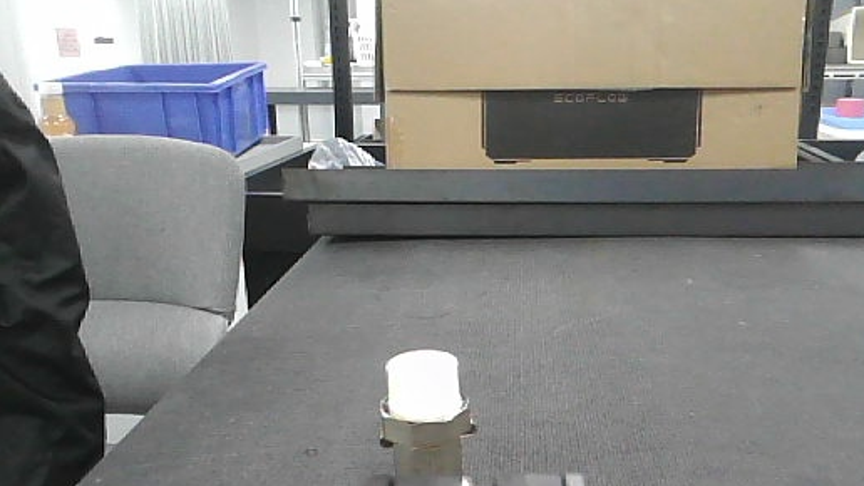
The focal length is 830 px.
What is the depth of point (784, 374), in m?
0.587
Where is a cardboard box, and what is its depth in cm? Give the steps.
Pixel: (593, 64)
Opposite edges: (382, 65), (801, 65)
Size in the image = 801 − 382 = 419 px
Real size ≈ 46.4 cm
Depth = focal length × real size / size in the image = 830 × 46.4 / 419 = 91.9 cm
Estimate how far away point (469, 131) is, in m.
0.954
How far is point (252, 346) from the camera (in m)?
0.671
